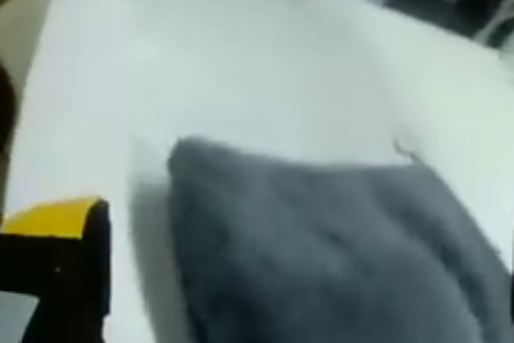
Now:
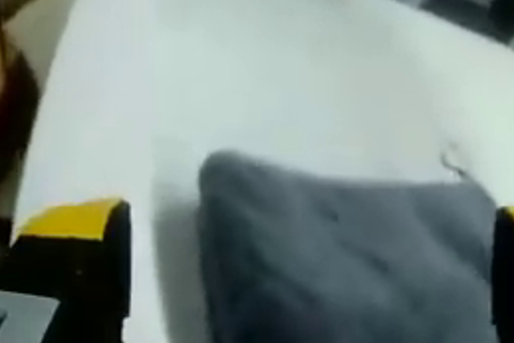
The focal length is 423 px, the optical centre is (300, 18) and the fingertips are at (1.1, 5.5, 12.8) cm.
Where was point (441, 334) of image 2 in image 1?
[391, 299]
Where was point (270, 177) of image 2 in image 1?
[234, 161]
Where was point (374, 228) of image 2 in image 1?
[330, 206]
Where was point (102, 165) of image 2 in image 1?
[78, 163]
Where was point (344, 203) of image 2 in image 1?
[302, 184]
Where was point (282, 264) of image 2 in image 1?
[246, 239]
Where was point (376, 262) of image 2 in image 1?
[331, 236]
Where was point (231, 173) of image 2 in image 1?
[198, 157]
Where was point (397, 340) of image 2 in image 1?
[354, 305]
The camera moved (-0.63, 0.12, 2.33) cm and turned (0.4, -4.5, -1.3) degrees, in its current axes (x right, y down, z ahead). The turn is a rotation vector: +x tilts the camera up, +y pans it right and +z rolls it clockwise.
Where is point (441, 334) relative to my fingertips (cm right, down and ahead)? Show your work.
Same point in image 1: (391, 299)
Lens distortion: too large to triangulate
Estimated depth: about 14.8 cm
Right of the camera: about 6.6 cm
Down from the camera: about 14.8 cm
From the fingertips = (right, down, depth) - fingertips = (6.6, 14.8, 14.8) - (1.1, 5.5, 12.8) = (5.5, 9.3, 2.0) cm
Is that point where the fingertips would close? no
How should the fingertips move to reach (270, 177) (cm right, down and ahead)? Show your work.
Same point in image 1: (234, 161)
Lens distortion: small
Without the rotation = (234, 161) rotated by (-0.4, 4.5, 1.3) degrees = (264, 162)
Disparity in y = 162 - 177 = -15 px
Pixels from centre = 162 - 18 = 144 px
Depth = (focal length * move down - pixels from centre * move ahead) / disparity = (423 * 0.12 - 144 * 2.33) / (-15) = (50.76 - 335.52) / (-15) = -284.76 / (-15) = 19.0 cm
Right of the camera: about -1.4 cm
Down from the camera: about 7.6 cm
From the fingertips = (right, down, depth) - fingertips = (-1.4, 7.6, 19.0) - (1.1, 5.5, 12.8) = (-2.5, 2.1, 6.2) cm
Is that point where the fingertips would close? no
